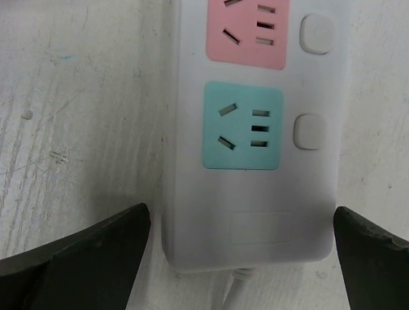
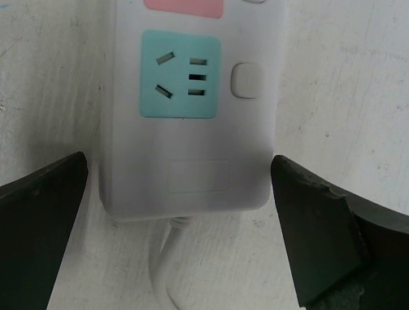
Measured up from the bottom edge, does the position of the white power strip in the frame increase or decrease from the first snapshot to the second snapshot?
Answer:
increase
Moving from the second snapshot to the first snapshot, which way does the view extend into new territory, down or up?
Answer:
up
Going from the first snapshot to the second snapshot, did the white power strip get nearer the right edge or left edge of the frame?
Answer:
left edge
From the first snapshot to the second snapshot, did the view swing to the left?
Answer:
no
